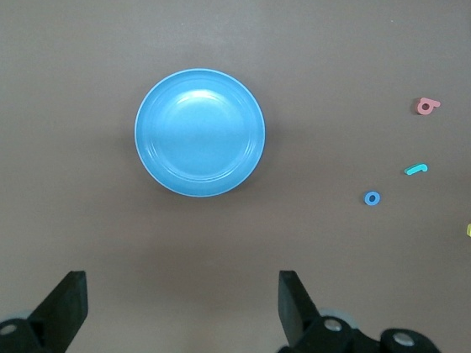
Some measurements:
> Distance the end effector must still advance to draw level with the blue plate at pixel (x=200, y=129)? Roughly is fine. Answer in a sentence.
In the pointing direction, the distance still to close between the jaws and the blue plate at pixel (x=200, y=129) is 36 cm.
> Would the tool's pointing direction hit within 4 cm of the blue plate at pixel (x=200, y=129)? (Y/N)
N
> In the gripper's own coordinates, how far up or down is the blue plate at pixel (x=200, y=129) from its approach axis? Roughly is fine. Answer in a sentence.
The TCP, moving up or down in the gripper frame to center on the blue plate at pixel (x=200, y=129), needs to go 7 cm up.
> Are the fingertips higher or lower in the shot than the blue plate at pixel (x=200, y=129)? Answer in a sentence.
The fingertips are lower in the shot.
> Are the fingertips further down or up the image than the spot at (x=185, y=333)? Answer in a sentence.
The fingertips are further up in the image.
